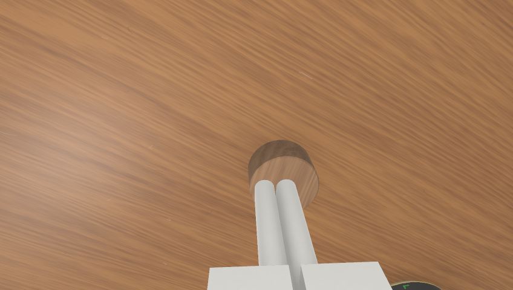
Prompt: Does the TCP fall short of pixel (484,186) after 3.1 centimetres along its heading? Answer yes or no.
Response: Yes.

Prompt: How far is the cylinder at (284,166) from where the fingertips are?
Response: The distance from the fingertips to the cylinder at (284,166) is 5.0 centimetres.

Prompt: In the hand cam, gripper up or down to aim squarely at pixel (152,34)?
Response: In the wrist camera frame, the gripper points at pixel (152,34) by going up.

